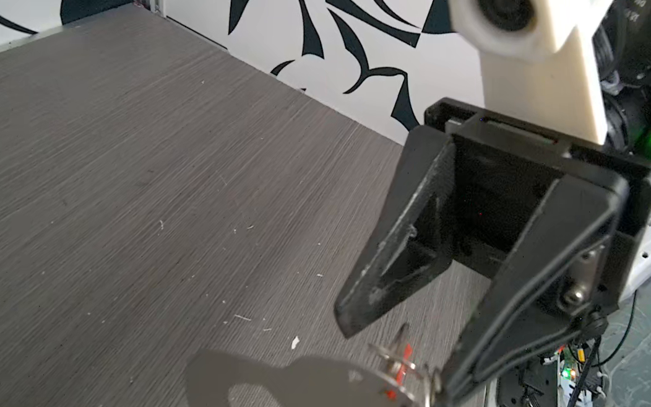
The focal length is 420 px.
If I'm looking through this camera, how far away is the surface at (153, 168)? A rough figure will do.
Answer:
Looks like 56 centimeters.
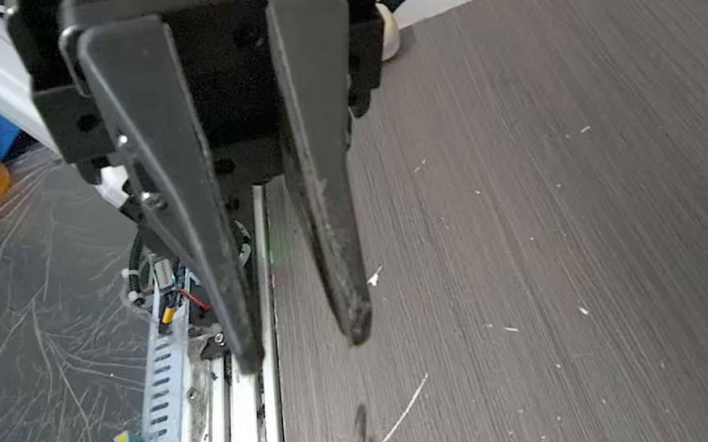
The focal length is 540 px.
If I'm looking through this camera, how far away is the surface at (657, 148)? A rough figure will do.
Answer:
Looks like 49 centimeters.
